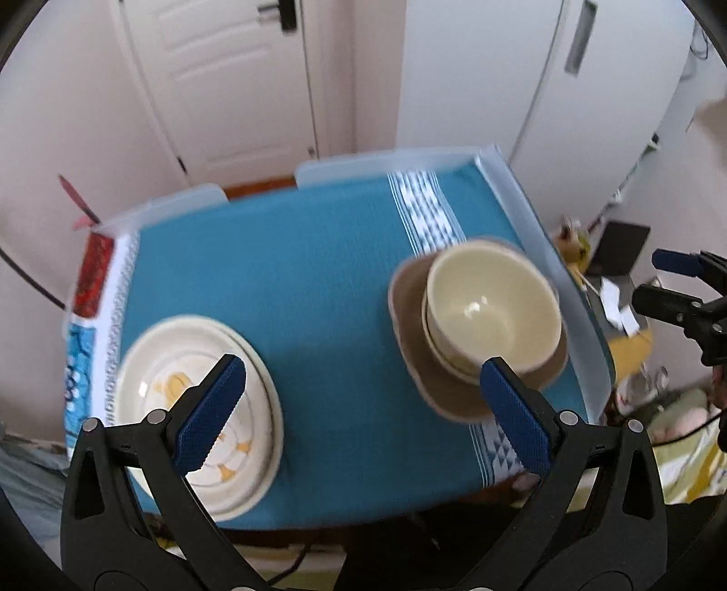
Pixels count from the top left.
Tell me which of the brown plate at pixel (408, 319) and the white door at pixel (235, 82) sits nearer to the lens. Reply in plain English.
The brown plate is closest.

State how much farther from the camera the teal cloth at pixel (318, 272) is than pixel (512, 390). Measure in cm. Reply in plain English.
Depth difference is 19.2 cm.

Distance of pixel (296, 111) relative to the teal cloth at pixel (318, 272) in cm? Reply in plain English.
approx 105.7 cm

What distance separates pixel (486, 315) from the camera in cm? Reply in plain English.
About 22.9 cm.

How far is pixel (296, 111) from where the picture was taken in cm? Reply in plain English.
99.8 cm.

